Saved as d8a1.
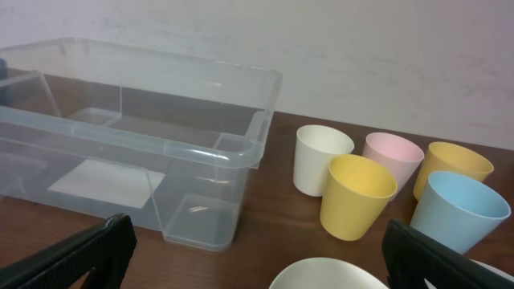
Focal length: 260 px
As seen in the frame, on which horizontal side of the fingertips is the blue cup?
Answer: Right
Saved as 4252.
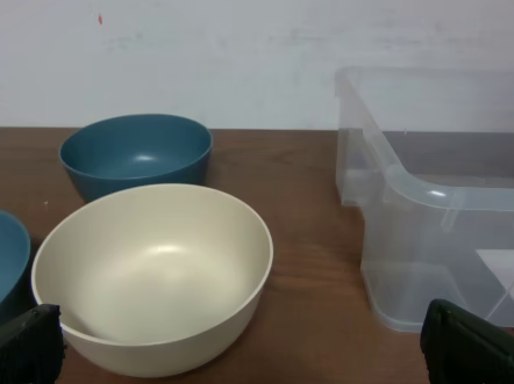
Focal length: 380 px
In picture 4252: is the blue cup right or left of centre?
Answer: Left
